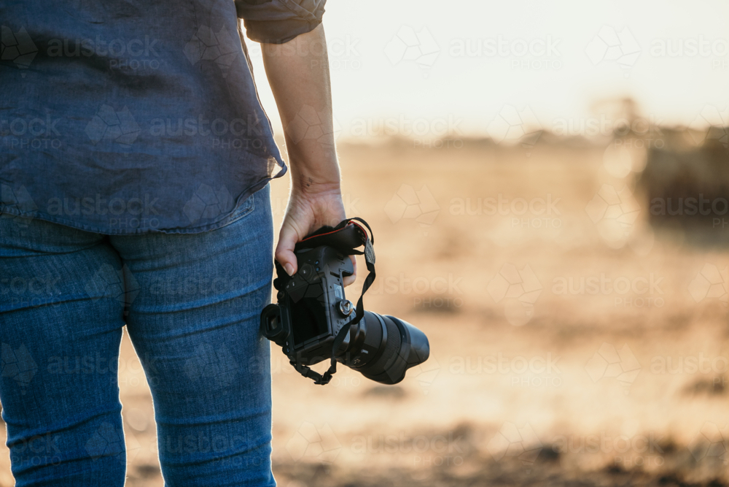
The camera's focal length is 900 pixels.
1. Tell me how far into the scene the camera strap @ [348, 247] sits, measured from the camera.
88.4 cm
2. I want to know how far the point at [164, 355] is from the camera strap @ [348, 247].
21.3 cm
3. From the point at [243, 311], how far is the dslr camera @ [336, 316]?
12.0 cm
4. depth of the dslr camera
87.1 cm
